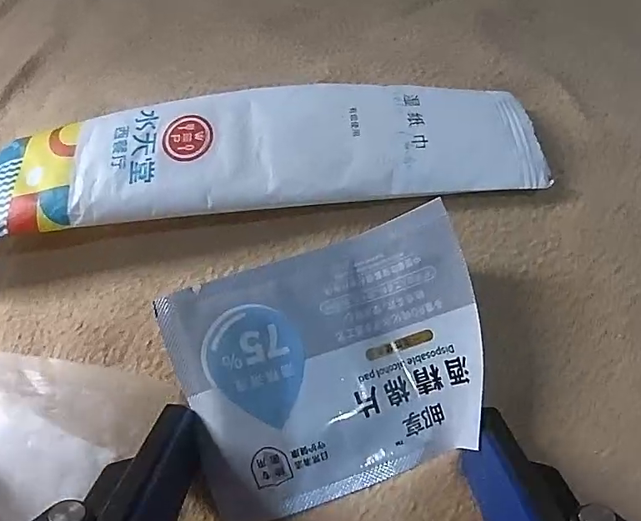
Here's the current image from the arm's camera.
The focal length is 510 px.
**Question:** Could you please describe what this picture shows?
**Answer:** A long white wet wipe packet and a grey, white and blue alcohol pad sachet are on a tan surface, with the dark jaws of a gripper at the bottom of the view.

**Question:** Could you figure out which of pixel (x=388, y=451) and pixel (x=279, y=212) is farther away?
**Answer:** pixel (x=279, y=212)

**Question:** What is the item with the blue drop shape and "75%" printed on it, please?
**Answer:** It is a disposable alcohol pad in a sachet.

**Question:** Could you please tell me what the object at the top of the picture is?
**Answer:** It is a wet wipe in a long white packet.

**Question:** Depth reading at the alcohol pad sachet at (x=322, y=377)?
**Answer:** approximately 10.9 cm

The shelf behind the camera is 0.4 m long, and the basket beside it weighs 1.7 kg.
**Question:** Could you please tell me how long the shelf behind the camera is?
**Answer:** The shelf behind the camera is 0.4 m long.

